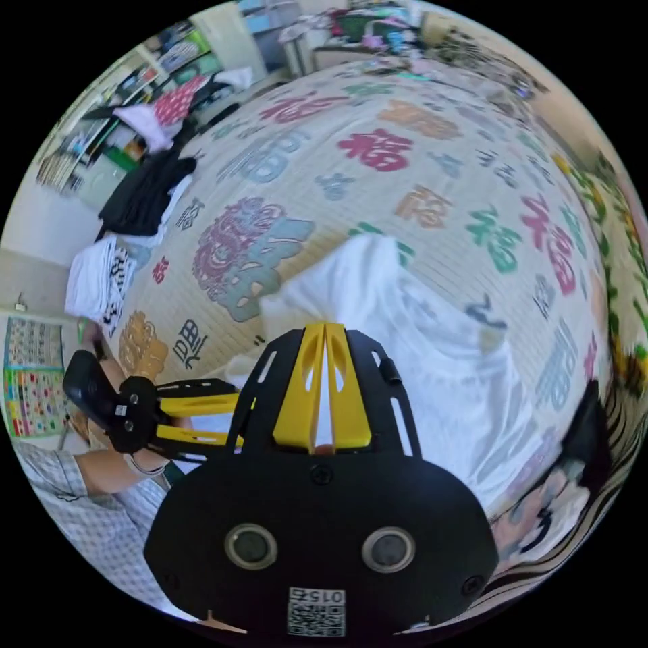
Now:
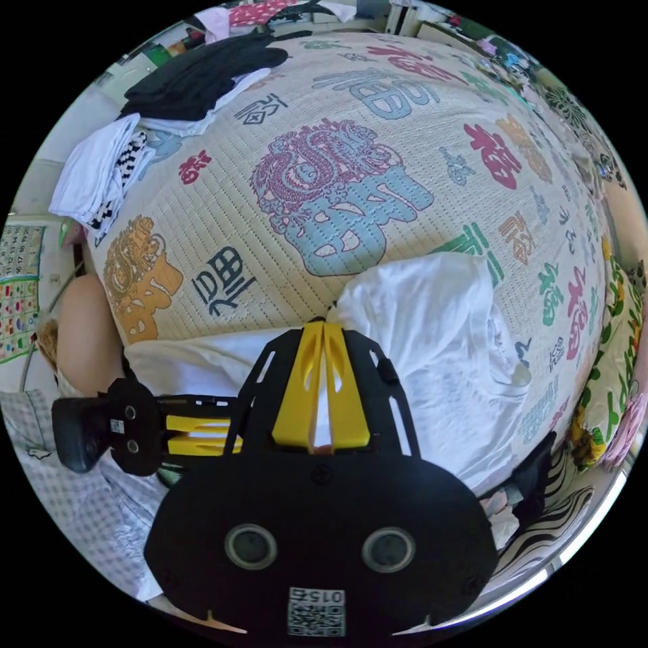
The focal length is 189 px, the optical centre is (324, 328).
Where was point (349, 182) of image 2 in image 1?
[248, 247]
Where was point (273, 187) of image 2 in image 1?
[205, 271]
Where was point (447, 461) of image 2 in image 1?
[444, 460]
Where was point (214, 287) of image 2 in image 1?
[185, 349]
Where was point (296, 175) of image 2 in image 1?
[216, 256]
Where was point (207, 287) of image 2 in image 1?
[182, 350]
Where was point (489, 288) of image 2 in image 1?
[391, 270]
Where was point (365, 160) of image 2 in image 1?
[256, 225]
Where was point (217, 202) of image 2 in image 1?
[177, 291]
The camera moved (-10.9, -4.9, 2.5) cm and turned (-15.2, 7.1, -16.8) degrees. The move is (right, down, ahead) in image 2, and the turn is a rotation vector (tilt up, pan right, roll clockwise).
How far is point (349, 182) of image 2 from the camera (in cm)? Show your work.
In image 1: (248, 247)
Lens distortion: too large to triangulate
Depth ≈ 15.5 cm
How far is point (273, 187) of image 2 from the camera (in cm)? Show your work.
In image 1: (205, 271)
Lens distortion: too large to triangulate
Depth ≈ 15.7 cm
